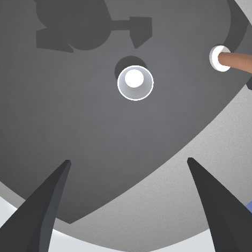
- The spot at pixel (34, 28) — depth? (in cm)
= 33.3
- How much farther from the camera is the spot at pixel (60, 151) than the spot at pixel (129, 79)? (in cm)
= 13.6
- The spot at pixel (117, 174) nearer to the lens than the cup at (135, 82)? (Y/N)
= N
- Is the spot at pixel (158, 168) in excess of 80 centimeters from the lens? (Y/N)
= Y
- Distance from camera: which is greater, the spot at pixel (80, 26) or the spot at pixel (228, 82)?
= spot at pixel (228, 82)
